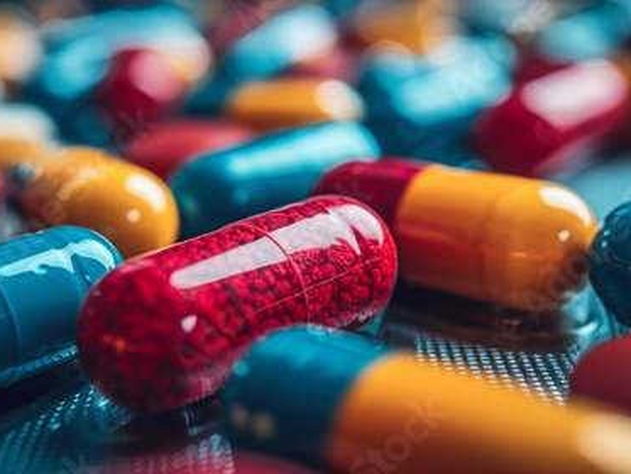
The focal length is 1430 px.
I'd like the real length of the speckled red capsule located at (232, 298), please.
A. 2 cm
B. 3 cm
A
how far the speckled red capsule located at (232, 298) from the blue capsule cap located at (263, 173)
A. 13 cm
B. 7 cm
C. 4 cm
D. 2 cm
D
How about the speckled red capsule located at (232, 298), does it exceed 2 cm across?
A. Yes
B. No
B
